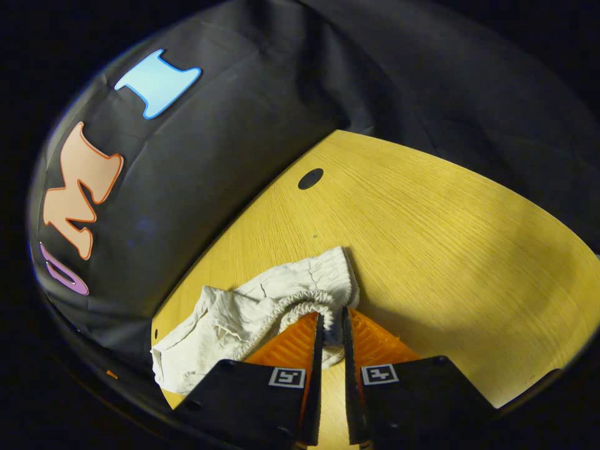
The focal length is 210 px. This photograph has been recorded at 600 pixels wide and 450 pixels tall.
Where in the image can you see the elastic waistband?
(304,300)

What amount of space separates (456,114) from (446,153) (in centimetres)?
11.9

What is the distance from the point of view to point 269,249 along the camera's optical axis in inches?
11.21

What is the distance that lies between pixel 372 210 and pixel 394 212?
0.027 m

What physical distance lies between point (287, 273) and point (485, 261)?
0.632 ft

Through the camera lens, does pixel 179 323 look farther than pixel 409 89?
Yes

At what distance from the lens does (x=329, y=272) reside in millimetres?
180

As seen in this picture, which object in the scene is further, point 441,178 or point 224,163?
point 224,163

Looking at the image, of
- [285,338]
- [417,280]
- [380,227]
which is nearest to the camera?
[285,338]

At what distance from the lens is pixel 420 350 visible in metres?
0.100

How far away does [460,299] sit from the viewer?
103 mm

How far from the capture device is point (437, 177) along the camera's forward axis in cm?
17.5

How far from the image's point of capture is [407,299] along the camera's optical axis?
0.133 meters

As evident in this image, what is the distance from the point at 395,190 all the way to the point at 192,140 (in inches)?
13.68

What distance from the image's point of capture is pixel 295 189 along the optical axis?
1.097 ft

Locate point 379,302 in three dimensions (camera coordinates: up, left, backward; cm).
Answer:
(-7.4, -6.5, -14.7)

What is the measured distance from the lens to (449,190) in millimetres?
158

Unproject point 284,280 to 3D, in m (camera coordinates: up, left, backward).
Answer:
(-0.067, 0.018, -0.208)
